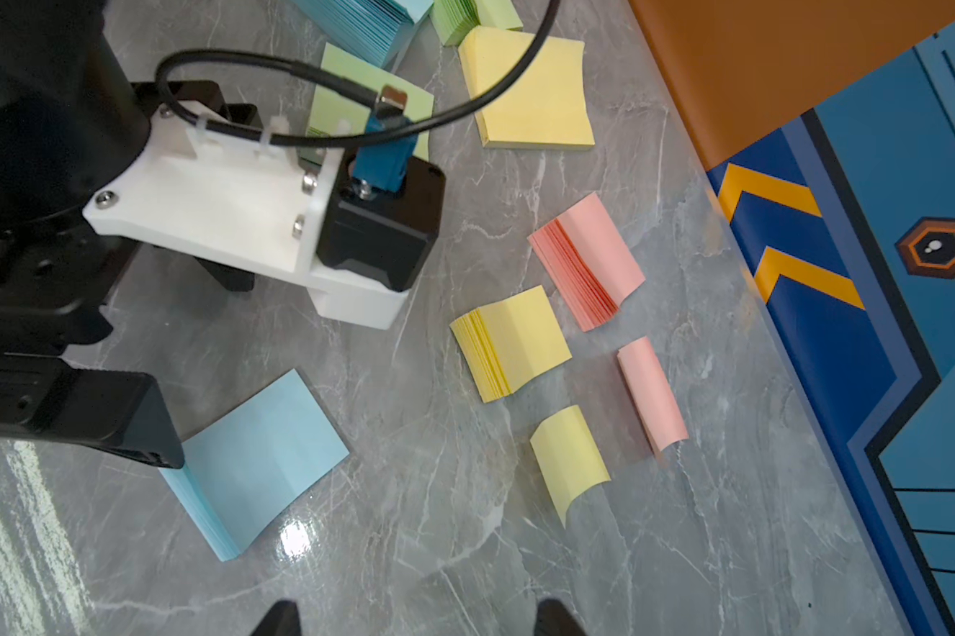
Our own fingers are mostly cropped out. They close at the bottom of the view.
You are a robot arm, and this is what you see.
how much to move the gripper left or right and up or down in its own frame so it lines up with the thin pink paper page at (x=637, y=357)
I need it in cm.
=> 16.0 right, then 7.8 down
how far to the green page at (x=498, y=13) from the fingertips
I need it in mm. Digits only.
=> 407
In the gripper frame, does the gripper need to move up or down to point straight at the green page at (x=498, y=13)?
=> up
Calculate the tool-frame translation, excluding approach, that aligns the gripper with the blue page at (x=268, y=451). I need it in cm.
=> 7.7 left, then 6.3 down
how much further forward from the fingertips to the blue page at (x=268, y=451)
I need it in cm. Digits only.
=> 13.3
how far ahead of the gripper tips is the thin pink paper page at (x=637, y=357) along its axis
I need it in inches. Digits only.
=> 10.2
